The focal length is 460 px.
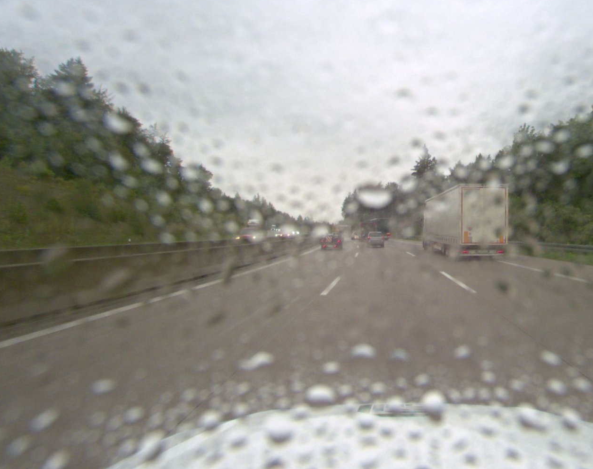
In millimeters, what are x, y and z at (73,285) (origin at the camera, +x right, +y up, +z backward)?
(-4602, -1078, -11104)

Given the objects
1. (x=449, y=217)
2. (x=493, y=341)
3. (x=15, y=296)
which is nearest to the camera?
(x=493, y=341)

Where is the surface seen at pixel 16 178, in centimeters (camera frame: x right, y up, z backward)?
(-2949, 616, -5765)

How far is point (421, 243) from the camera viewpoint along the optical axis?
22328mm

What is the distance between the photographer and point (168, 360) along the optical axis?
20.1ft

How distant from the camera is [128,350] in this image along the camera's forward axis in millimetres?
6914

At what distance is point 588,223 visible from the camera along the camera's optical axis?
31346 mm

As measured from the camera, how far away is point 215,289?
13635 millimetres

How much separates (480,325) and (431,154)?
16288 mm

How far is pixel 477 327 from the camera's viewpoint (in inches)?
271

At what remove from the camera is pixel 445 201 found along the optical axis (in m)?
21.9

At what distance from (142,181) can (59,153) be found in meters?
17.0

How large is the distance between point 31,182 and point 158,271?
5165 centimetres

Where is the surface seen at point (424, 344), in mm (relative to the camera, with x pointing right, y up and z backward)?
(1777, -1478, -6032)

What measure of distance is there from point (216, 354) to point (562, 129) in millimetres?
61509

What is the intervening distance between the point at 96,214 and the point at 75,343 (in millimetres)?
56284

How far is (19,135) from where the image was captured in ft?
292

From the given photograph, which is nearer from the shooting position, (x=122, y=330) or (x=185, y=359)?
(x=185, y=359)

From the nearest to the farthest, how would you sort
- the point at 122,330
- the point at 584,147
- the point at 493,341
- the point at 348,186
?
the point at 493,341 < the point at 122,330 < the point at 348,186 < the point at 584,147

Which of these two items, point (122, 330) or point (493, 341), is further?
point (122, 330)

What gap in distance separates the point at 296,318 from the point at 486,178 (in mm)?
16578

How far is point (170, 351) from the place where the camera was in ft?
21.7
